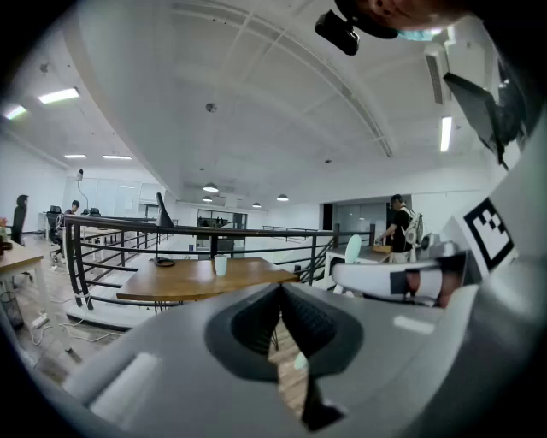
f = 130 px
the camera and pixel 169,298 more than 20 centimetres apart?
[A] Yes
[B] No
[A] Yes

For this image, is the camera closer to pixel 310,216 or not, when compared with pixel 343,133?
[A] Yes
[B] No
[B] No

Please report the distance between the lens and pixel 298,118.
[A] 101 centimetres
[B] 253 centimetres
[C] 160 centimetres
[B] 253 centimetres

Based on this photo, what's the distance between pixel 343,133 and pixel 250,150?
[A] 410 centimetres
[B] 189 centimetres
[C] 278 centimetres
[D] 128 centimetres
[C] 278 centimetres

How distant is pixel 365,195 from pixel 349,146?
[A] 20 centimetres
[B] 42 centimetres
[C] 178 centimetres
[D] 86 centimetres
[C] 178 centimetres

